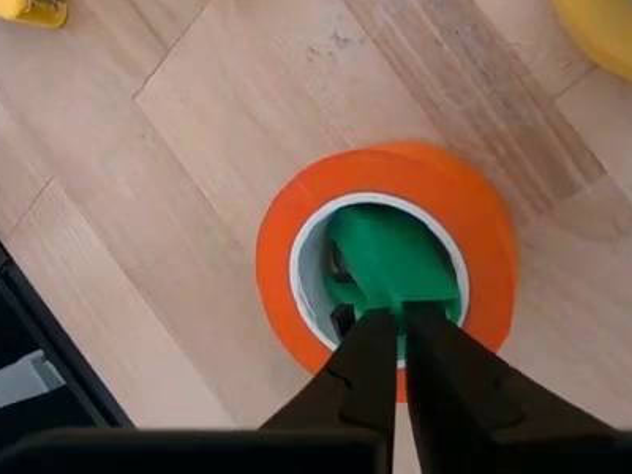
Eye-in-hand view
Looking through the camera, the surface at column 270, row 278 is about 12.3 centimeters away.
The actual distance between the surface at column 10, row 289 and the surface at column 270, row 278 is close to 14.0 centimeters.
The camera sees the surface at column 357, row 362 at a depth of 7.5 centimeters.
Looking through the camera, the surface at column 94, row 26 is about 16.2 centimeters away.
In this photo, of the surface at column 566, row 283 and the surface at column 10, row 289, the more distant one is the surface at column 10, row 289.
